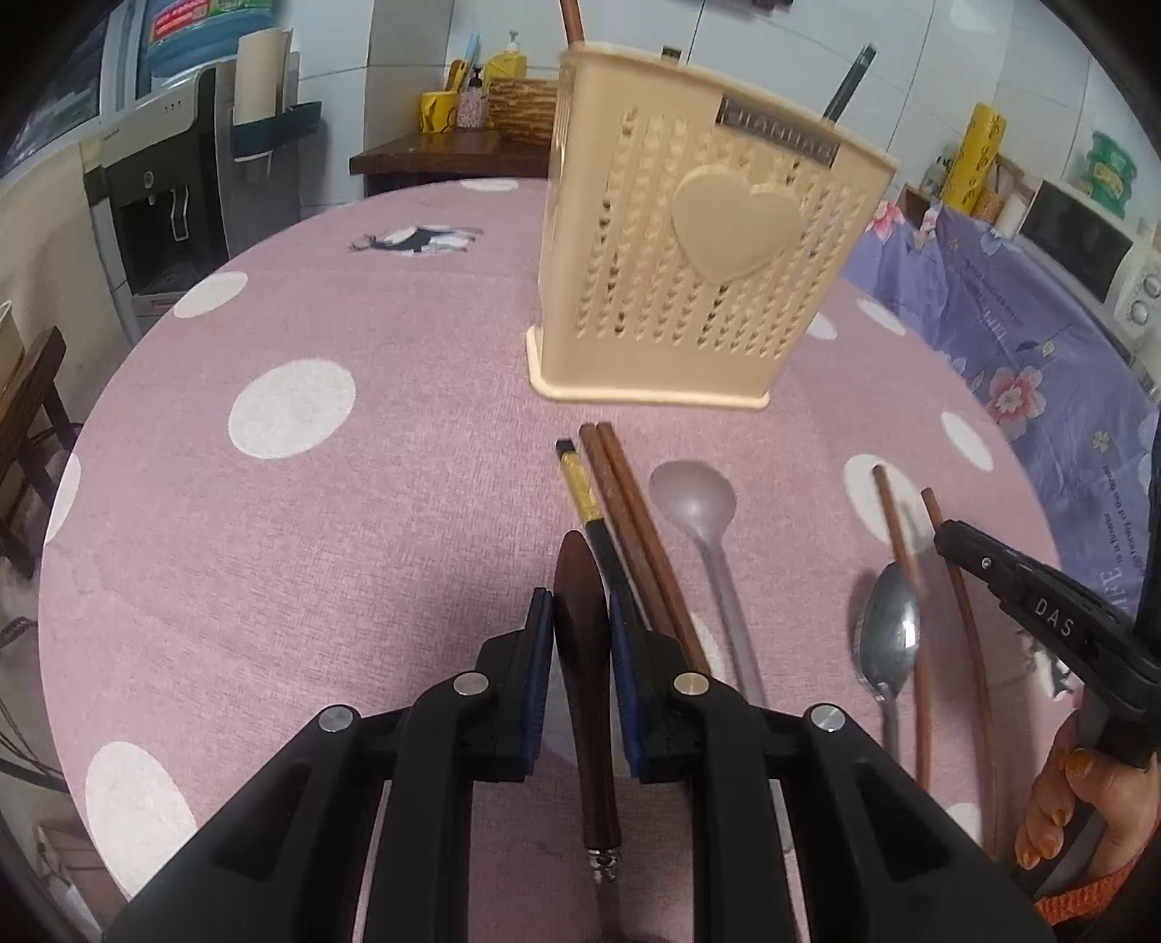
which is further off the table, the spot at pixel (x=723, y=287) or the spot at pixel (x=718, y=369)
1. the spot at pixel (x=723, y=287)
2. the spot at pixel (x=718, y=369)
1. the spot at pixel (x=723, y=287)

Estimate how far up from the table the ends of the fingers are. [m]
0.016 metres

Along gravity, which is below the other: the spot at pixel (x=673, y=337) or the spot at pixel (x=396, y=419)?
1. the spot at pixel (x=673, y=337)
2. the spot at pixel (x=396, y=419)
2. the spot at pixel (x=396, y=419)

